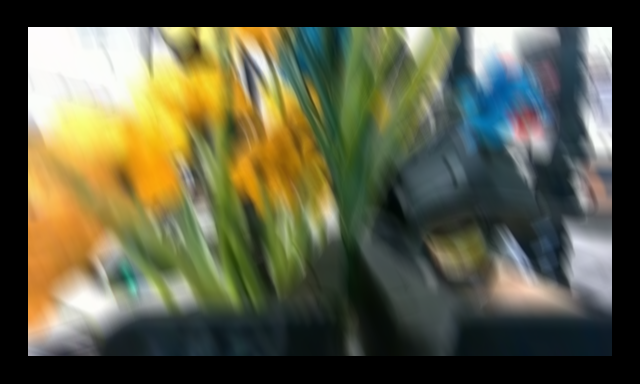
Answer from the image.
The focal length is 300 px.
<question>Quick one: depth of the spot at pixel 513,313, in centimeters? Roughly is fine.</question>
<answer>3 centimeters, roughly.</answer>
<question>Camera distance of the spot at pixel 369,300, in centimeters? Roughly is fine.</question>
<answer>The camera is 7 centimeters from the spot at pixel 369,300.</answer>
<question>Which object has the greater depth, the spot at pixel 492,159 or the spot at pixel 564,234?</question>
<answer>It would be the spot at pixel 564,234.</answer>
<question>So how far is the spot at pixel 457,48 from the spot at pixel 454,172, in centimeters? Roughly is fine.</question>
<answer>About 33 centimeters apart.</answer>
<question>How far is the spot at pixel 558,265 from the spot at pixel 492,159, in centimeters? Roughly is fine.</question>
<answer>My estimate is 54 centimeters.</answer>
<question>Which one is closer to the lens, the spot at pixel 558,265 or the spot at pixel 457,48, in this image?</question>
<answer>The spot at pixel 457,48, by the look of it.</answer>
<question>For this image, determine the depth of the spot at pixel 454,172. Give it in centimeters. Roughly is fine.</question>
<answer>The spot at pixel 454,172 sits about 19 centimeters away.</answer>
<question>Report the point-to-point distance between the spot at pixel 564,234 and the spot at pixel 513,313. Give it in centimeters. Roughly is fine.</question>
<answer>I'd say 69 centimeters.</answer>
